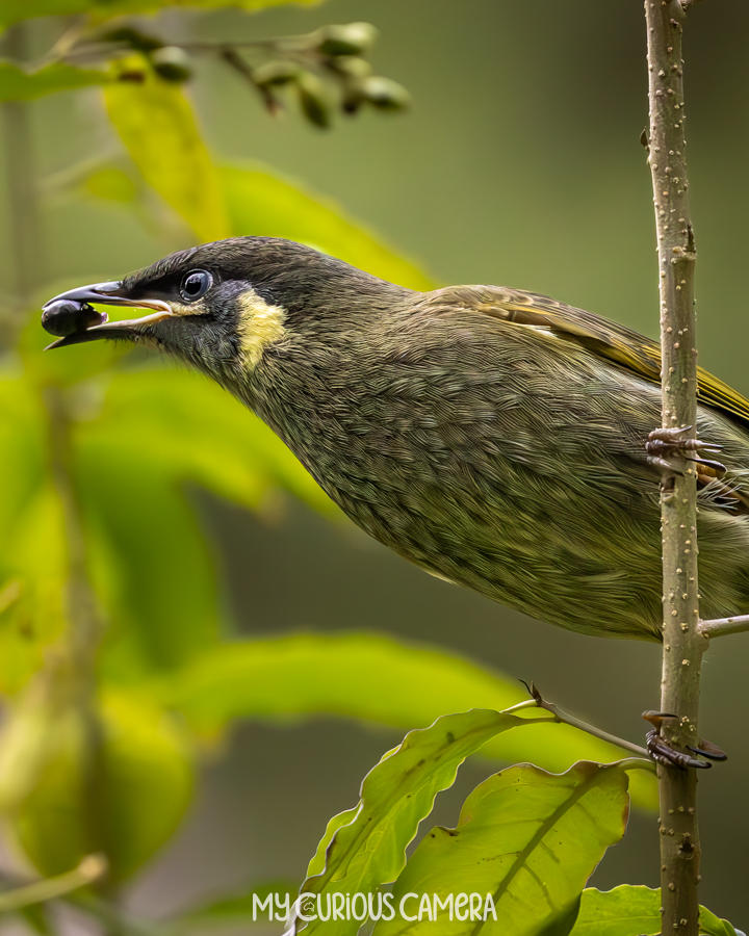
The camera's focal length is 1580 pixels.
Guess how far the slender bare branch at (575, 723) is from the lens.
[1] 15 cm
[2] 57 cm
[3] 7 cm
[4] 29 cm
4
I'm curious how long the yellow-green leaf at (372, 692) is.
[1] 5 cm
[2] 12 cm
2
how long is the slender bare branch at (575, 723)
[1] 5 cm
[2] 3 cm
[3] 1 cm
2
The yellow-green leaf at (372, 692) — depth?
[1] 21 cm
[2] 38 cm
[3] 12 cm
2
